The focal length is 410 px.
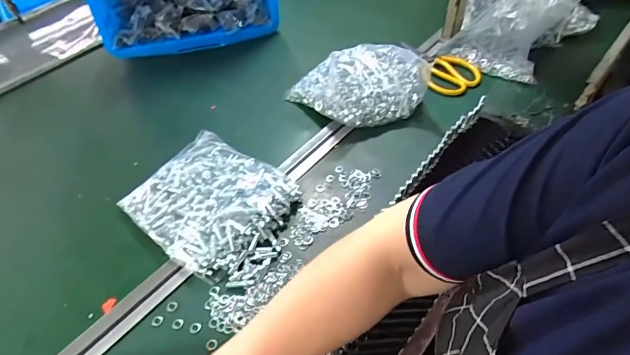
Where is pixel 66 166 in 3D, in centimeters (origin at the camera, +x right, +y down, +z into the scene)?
(-50.6, -2.3, 82.7)

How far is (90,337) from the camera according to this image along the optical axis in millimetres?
496

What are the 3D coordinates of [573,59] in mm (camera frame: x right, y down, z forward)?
(563, -258, 902)

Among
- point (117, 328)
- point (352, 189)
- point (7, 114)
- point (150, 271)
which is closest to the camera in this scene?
point (117, 328)

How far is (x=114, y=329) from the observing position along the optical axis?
19.77 inches

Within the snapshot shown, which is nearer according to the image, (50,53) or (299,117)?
(299,117)

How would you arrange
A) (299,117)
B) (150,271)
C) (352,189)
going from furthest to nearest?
(299,117)
(352,189)
(150,271)

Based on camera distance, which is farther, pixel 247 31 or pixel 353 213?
pixel 247 31

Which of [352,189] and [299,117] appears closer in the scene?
[352,189]

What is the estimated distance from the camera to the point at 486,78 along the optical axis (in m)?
0.799

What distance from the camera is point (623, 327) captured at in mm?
197

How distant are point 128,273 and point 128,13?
59.0 cm

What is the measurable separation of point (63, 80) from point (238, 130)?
0.431 meters

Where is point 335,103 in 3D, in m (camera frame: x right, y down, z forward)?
(0.034, -0.126, 0.694)

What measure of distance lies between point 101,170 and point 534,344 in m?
0.821

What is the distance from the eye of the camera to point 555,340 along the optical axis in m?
0.225

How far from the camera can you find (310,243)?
57.0cm

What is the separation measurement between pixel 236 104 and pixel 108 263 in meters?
0.369

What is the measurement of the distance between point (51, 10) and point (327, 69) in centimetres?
85.4

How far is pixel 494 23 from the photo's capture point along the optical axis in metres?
0.803

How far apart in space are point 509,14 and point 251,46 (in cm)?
52.4

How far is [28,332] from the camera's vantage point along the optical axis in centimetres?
53.0

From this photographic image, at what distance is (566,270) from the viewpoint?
0.790ft
